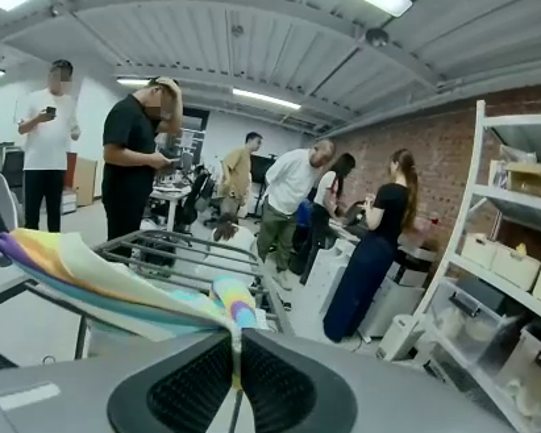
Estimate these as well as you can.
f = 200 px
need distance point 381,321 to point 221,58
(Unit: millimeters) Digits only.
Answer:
3893
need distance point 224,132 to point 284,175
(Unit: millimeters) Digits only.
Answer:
3464
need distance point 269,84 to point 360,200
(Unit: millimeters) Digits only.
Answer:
2521
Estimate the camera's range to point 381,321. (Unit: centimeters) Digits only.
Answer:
153.6
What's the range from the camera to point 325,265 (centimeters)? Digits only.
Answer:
194.2
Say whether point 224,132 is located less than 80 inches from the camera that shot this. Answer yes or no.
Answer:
No
